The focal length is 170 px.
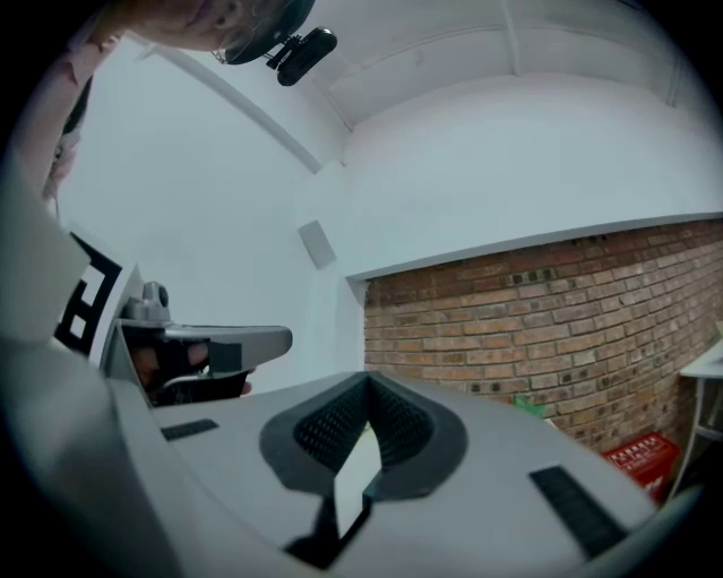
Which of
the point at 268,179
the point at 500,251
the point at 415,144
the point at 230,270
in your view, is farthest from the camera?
the point at 415,144

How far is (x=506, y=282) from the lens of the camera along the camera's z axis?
562mm

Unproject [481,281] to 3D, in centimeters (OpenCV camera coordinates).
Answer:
(50.3, -3.3, 62.2)

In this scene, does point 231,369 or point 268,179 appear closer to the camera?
point 231,369

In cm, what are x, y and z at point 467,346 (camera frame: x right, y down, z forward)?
(42.0, 23.1, 58.8)

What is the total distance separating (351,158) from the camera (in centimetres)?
114.7

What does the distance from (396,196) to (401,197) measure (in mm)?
30

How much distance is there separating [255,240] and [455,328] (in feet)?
2.958

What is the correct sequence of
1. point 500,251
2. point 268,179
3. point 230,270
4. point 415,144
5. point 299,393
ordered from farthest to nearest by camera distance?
point 415,144
point 268,179
point 500,251
point 230,270
point 299,393

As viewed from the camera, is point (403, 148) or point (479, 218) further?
point (403, 148)

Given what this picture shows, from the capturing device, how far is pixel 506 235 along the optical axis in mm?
476

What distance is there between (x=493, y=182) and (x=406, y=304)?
67.4 centimetres

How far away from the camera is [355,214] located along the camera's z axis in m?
0.915

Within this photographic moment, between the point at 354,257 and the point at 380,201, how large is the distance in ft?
1.093

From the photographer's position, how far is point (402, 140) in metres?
0.906

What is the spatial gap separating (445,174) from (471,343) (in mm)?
769

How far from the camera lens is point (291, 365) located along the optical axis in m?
0.658

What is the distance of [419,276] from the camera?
787 millimetres

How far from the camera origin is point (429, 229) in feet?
2.138

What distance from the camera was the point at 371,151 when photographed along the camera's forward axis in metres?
1.040

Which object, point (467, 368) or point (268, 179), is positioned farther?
point (268, 179)

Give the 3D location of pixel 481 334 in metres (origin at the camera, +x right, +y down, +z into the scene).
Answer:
(0.470, 0.180, 0.571)

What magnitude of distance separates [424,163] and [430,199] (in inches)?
10.94
